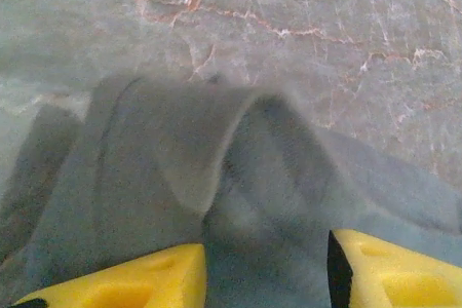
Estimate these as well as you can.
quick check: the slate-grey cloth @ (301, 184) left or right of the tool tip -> right
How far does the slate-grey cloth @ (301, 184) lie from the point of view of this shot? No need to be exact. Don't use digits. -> fifteen centimetres
